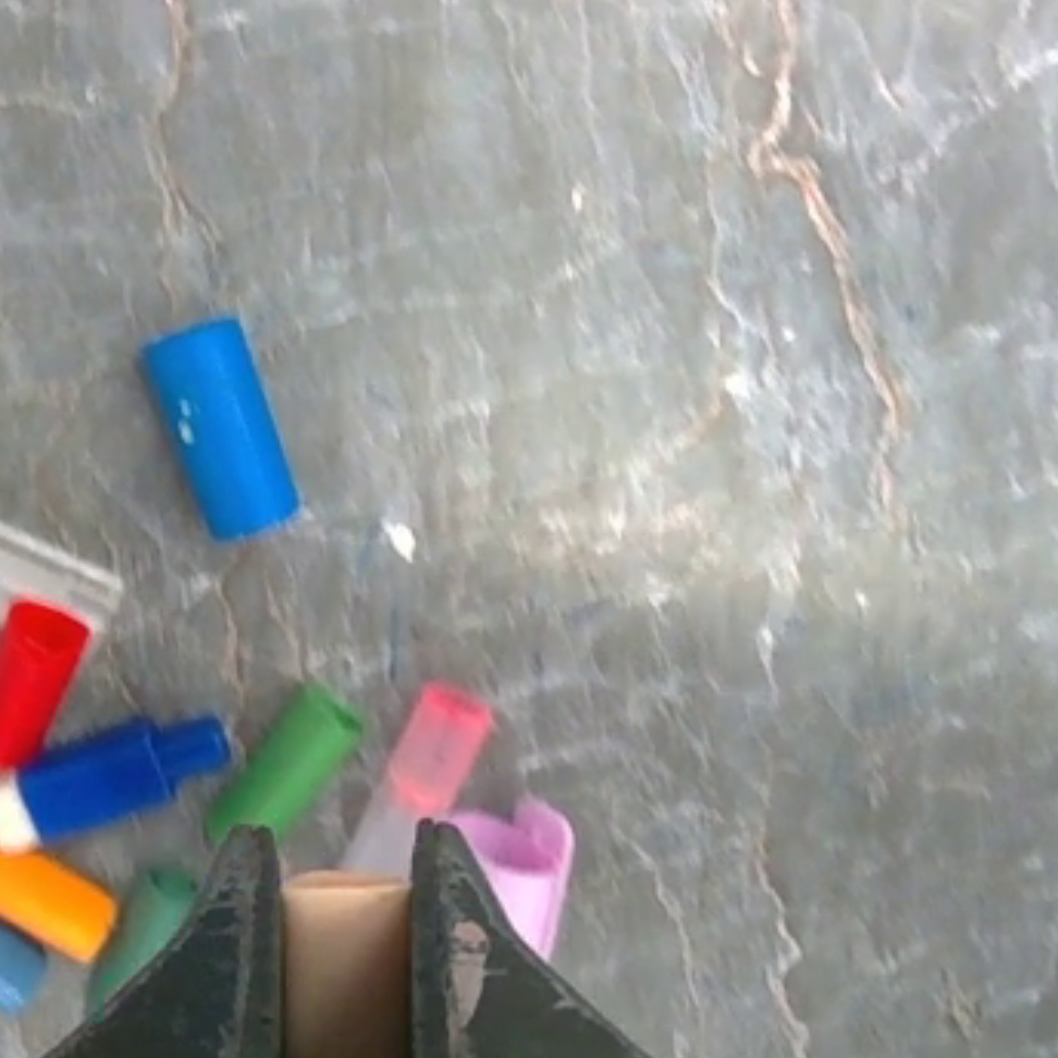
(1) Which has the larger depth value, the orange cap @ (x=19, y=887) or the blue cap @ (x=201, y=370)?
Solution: The orange cap.
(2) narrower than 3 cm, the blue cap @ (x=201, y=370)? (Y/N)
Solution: Y.
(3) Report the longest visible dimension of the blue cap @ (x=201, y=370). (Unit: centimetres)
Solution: 3.0 cm.
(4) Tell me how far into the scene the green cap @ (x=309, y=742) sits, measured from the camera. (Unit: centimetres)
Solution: 21.7 cm.
